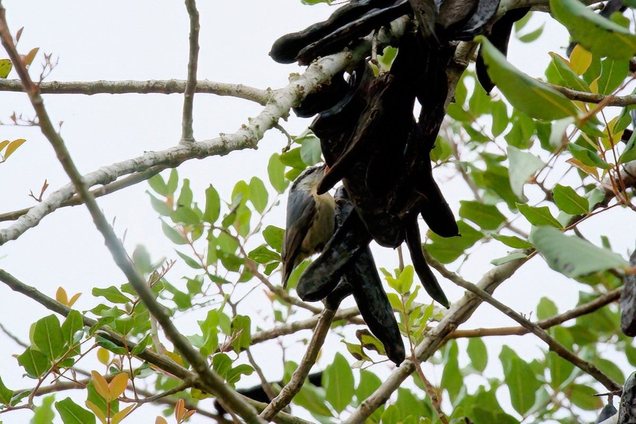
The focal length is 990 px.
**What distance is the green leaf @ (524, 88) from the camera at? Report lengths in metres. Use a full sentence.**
The green leaf @ (524, 88) has a depth from the camera of 0.653 metres.

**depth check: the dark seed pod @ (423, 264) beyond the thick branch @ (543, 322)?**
no

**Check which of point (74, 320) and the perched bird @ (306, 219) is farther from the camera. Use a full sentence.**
Of point (74, 320) and the perched bird @ (306, 219), the more remote from the camera is the perched bird @ (306, 219).

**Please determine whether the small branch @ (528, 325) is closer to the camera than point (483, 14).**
no

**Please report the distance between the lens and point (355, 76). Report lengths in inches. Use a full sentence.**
Point (355, 76) appears at a camera distance of 32.3 inches.

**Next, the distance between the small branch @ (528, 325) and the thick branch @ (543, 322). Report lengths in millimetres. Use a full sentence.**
The thick branch @ (543, 322) lies at a distance from the small branch @ (528, 325) of about 100 millimetres.

